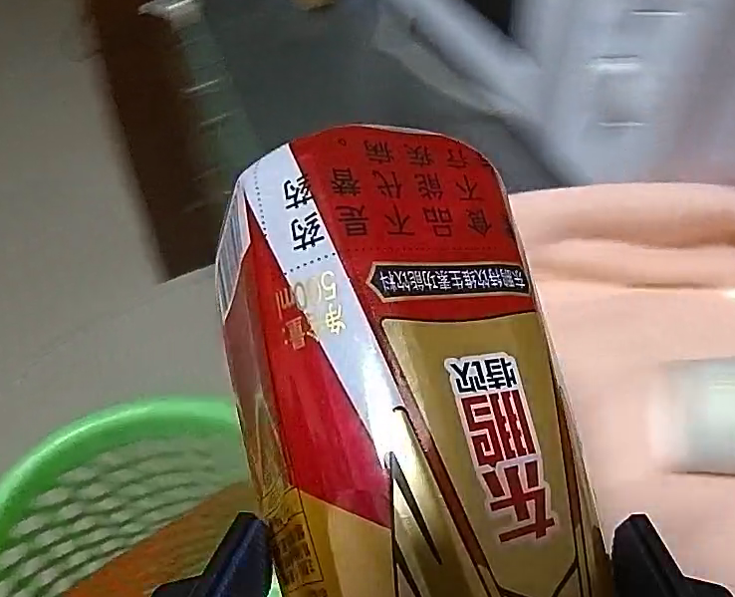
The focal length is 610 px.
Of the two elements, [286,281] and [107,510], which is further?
[107,510]

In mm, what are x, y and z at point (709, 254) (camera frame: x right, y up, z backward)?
(208, 31, -335)

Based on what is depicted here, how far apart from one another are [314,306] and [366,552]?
41 millimetres

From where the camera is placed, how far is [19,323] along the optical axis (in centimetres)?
126.2

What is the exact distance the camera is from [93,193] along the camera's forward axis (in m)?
1.533

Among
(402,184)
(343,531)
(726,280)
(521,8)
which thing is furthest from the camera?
(521,8)

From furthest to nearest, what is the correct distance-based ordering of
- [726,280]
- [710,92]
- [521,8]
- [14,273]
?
1. [14,273]
2. [521,8]
3. [726,280]
4. [710,92]

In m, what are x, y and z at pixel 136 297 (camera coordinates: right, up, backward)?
(-0.515, 0.011, -1.305)

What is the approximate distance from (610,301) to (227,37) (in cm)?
41.9

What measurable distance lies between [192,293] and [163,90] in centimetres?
48.3

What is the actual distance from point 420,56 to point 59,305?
112.2 cm

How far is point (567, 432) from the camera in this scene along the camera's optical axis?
0.101m

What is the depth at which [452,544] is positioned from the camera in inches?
3.47

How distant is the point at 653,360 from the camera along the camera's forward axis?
29.6cm

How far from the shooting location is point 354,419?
96mm

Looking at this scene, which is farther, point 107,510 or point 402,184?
point 107,510

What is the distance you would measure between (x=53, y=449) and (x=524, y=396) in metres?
0.295

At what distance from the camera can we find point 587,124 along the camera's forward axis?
1.129 ft

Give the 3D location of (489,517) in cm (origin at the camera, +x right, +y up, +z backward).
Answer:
(1.9, -3.4, -9.0)

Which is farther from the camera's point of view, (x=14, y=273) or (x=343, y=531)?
(x=14, y=273)

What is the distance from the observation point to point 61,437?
0.306 m

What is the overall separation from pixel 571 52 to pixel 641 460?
9.10 inches

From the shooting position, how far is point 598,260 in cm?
32.6
